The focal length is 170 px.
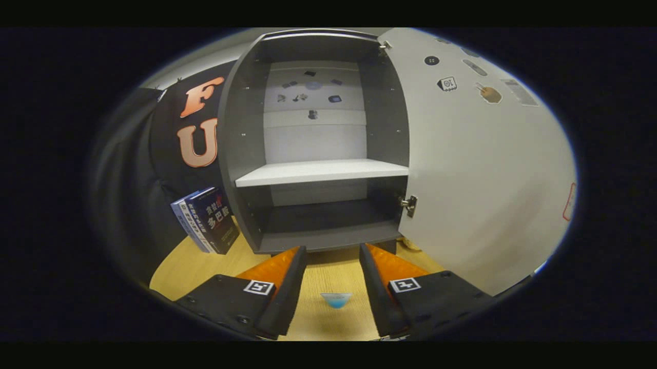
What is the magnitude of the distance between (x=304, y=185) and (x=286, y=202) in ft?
0.319

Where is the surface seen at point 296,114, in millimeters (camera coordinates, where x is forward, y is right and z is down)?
(522, -126, -310)

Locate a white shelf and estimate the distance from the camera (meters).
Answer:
(321, 171), 0.363 meters

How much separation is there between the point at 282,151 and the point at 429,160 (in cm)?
46.4

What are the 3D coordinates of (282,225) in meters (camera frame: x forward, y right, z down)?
(0.468, -0.146, 0.114)

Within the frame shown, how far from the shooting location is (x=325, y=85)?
505 mm

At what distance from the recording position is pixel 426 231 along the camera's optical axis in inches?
12.44

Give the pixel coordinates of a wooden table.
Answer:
(328,307)

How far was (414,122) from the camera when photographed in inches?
11.92

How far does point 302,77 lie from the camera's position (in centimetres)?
47.5

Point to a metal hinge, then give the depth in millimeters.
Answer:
(409, 205), 368 millimeters

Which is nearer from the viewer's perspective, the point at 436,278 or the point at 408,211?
the point at 436,278

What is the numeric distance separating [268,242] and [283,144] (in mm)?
374

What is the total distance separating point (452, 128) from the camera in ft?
0.689

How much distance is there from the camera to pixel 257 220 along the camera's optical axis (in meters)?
0.383

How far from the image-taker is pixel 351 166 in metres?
0.430

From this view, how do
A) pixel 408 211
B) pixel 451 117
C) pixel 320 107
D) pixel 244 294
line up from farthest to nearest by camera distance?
pixel 320 107
pixel 408 211
pixel 451 117
pixel 244 294

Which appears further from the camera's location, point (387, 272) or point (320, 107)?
point (320, 107)

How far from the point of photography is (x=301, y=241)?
0.396m

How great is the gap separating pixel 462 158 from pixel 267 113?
57.8 centimetres

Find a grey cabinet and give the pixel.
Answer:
(241, 154)
